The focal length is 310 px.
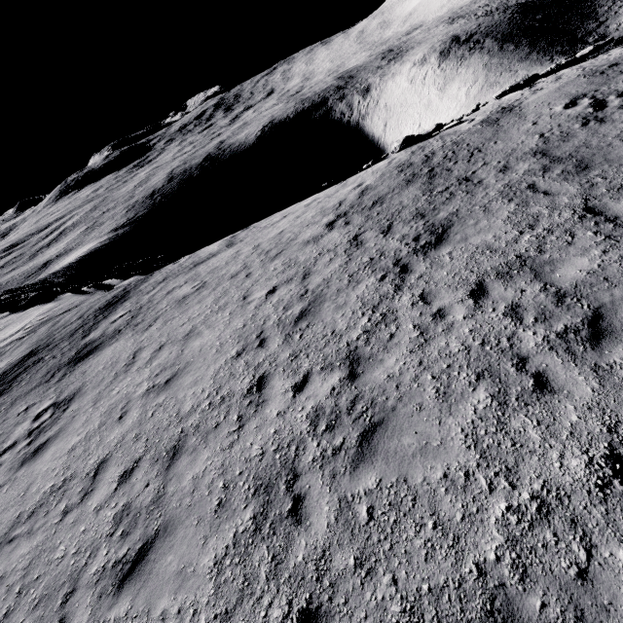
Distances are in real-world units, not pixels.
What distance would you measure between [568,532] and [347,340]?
4.42 m

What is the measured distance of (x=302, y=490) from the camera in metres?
4.87

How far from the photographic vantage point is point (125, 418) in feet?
26.2

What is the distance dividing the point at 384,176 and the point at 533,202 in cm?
677

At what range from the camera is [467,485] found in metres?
4.07

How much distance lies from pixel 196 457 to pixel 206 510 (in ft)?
3.80

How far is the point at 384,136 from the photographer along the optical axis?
72.0 m

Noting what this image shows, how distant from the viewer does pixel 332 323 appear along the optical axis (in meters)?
7.51

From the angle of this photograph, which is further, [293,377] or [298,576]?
[293,377]

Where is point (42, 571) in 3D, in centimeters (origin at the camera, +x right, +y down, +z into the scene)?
(-486, 470, 562)

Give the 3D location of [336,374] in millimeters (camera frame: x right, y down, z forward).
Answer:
(503, 1272, 6309)

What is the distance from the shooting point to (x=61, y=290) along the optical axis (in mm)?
24625

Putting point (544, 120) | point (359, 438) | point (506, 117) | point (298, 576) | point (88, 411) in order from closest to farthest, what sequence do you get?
point (298, 576) < point (359, 438) < point (88, 411) < point (544, 120) < point (506, 117)

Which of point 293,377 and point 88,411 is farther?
point 88,411

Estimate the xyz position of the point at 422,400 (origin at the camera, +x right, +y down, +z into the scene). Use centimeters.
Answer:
(185, 148, 517)

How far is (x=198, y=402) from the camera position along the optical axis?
733 cm

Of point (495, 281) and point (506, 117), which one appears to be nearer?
point (495, 281)

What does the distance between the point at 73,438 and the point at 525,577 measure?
9880 millimetres

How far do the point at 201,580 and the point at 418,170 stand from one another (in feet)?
44.6

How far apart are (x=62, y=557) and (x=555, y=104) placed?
64.1 ft

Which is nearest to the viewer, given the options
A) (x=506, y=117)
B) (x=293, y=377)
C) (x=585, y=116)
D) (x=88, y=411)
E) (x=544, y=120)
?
(x=293, y=377)

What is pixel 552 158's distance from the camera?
358 inches

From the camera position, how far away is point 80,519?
6164 mm
